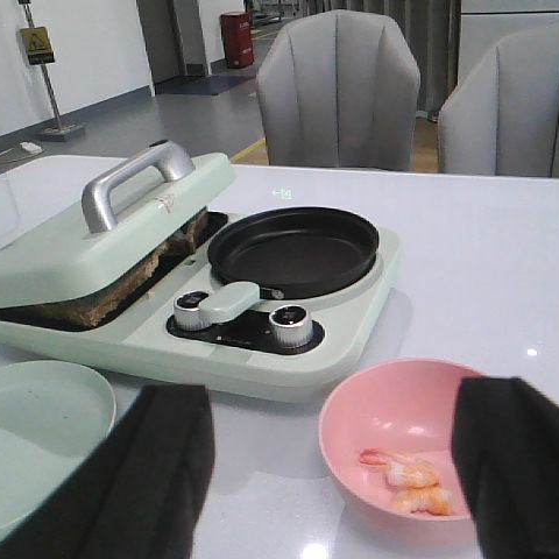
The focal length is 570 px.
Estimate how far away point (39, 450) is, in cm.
43.2
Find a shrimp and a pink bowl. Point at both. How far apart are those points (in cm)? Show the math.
Shrimp: at (432, 500), depth ~ 35.3 cm
Pink bowl: at (396, 404), depth ~ 40.5 cm
Gap in the image plane ~ 4.8 cm
Depth gap = 40.5 - 35.3 = 5.2 cm
Straight-line distance = sqrt(gap in the image plane**2 + depth gap**2) = sqrt(4.8**2 + 5.2**2) = 7.1 cm
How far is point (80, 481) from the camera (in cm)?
7.6
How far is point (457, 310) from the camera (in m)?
0.569
